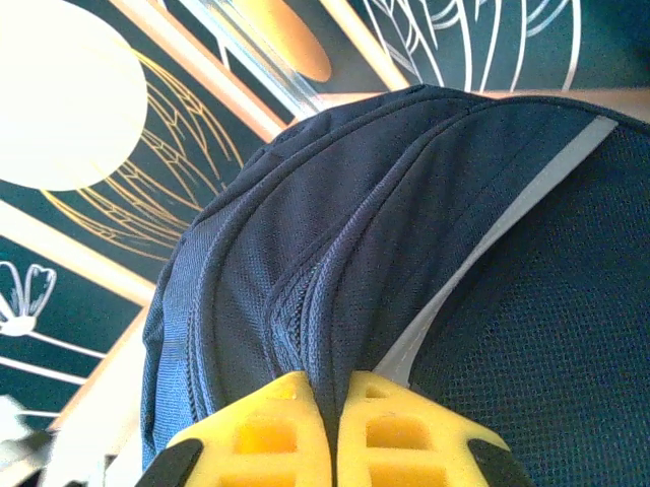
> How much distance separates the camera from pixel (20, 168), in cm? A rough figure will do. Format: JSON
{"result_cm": 55}
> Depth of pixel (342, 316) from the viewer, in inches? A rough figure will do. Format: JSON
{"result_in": 3}
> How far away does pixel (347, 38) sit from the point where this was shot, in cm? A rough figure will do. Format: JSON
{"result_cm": 43}
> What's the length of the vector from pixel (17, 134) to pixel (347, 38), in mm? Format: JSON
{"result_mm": 456}
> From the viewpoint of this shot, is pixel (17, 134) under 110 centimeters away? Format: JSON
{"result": true}
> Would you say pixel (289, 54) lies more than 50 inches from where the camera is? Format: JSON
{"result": false}
